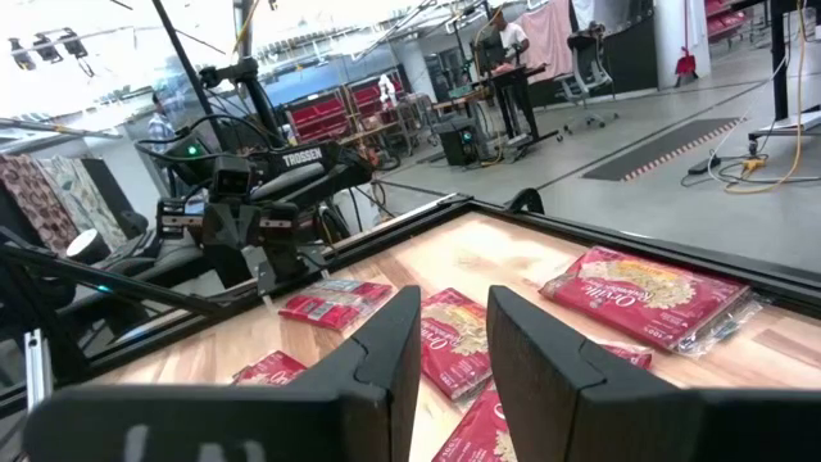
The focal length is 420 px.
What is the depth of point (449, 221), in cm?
79.0
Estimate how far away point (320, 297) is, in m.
0.626
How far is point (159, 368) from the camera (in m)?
0.594
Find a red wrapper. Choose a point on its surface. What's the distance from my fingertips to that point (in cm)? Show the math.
Where the fingertips would meet: at (452, 303), depth ≈ 10.9 cm
Red wrapper: at (657, 300), depth ≈ 36.4 cm
Ahead = object depth - fingertip depth = 36.4 - 10.9 = 25.5 cm
Right of the fingertips ≈ 20.6 cm
Down from the fingertips ≈ 4.2 cm
Total distance = √(ahead² + right² + down²) = √(25.5² + 20.6² + 4.2²) = 33.0 cm
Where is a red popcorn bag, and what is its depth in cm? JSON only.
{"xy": [454, 338], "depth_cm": 40.1}
